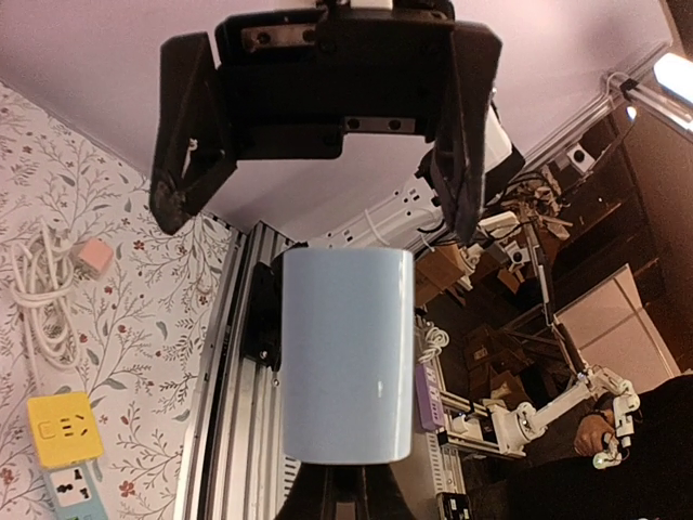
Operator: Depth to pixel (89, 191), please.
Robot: 18.6 inches
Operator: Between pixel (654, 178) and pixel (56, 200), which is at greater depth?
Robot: Pixel (654, 178)
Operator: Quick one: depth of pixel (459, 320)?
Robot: 134.3 inches
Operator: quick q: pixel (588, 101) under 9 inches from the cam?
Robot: No
